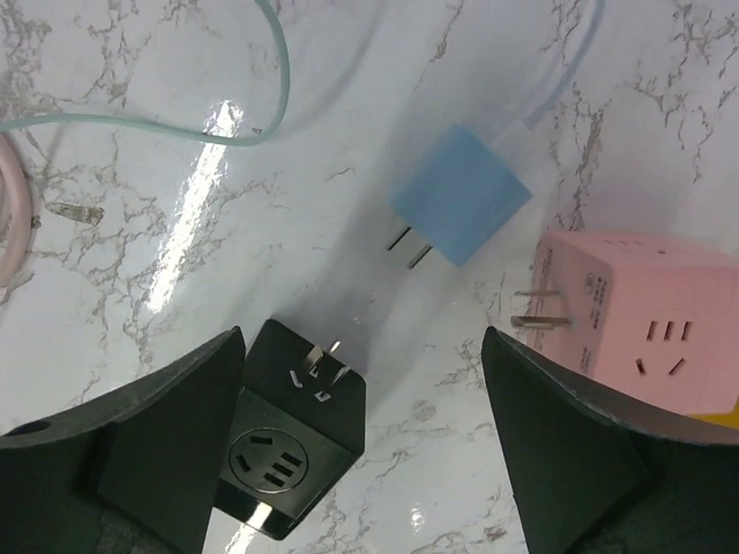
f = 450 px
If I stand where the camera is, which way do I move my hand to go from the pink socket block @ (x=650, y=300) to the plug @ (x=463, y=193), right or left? left
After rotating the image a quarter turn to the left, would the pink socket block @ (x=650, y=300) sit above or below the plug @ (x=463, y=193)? above
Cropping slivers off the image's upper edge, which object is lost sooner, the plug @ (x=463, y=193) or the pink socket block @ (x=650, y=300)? the plug
